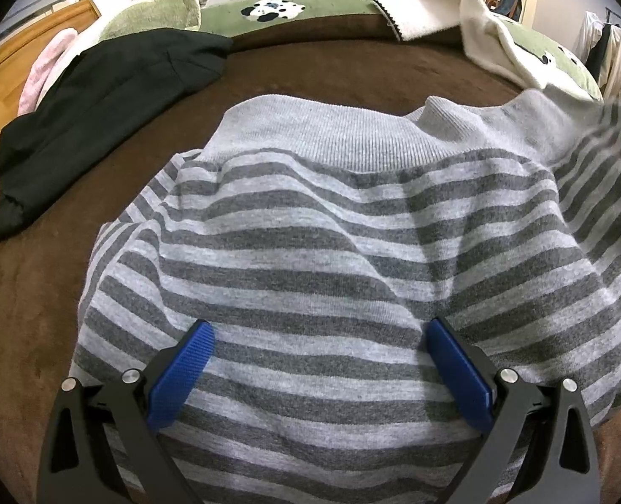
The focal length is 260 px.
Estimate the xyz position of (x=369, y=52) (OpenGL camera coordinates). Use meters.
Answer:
(0.104, 0.360, -0.360)

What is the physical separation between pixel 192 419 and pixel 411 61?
0.529 metres

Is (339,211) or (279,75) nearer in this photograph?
(339,211)

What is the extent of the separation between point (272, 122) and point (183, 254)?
10.4cm

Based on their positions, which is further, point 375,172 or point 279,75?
point 279,75

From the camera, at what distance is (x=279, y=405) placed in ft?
0.295

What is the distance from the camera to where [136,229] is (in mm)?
132

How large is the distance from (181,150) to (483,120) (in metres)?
0.280

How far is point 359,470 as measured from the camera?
2.96 inches

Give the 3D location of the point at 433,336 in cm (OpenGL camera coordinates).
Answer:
(5.2, -3.5, -9.7)

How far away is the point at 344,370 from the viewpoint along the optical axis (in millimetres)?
93

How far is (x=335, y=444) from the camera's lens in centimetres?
8.1

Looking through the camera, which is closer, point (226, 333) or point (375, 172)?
point (226, 333)

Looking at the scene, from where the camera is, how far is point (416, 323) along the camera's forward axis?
0.103 metres

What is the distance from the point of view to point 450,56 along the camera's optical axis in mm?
375

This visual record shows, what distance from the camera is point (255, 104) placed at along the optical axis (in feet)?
0.557

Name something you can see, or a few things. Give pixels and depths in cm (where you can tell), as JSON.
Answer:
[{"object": "grey striped sweater", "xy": [314, 241], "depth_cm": 11.0}, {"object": "brown bedspread", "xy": [28, 308]}, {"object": "white cardigan", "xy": [483, 26]}, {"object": "green panda quilt", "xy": [297, 9]}, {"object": "black garment", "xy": [95, 111]}]

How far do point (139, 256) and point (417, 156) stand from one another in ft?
0.544
